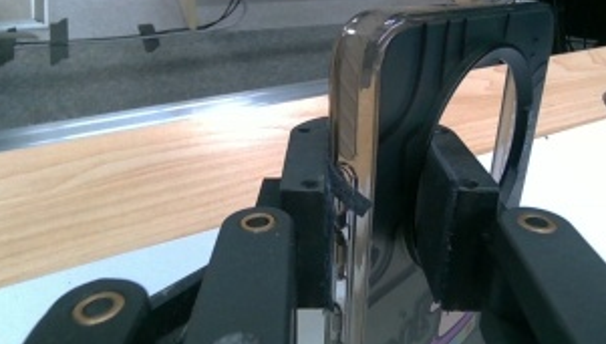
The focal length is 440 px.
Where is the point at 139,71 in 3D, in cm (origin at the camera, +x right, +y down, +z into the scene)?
(-47.9, -29.8, 128.8)

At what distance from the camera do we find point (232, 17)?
1518 millimetres

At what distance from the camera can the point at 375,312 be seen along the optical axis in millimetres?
96

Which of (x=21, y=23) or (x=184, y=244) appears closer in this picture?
(x=184, y=244)

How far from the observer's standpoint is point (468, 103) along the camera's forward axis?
1.204 ft

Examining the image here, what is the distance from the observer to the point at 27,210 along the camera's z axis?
0.813 ft

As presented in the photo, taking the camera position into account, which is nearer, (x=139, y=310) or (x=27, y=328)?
(x=139, y=310)

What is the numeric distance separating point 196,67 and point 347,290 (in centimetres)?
132.7

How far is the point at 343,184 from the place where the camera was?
0.281ft

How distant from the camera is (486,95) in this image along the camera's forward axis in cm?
37.7

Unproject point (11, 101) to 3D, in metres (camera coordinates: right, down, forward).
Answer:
(-0.761, -0.185, 1.155)

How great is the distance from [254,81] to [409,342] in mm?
1266

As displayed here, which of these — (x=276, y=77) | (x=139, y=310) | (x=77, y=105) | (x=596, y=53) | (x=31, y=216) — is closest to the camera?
(x=139, y=310)

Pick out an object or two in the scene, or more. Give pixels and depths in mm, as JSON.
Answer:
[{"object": "phone case", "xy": [381, 91], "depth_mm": 77}]

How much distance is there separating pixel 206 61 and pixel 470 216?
1362mm

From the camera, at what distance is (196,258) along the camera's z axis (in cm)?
22.6

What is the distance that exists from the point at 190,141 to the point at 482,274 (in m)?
0.244

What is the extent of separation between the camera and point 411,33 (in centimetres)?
7.6
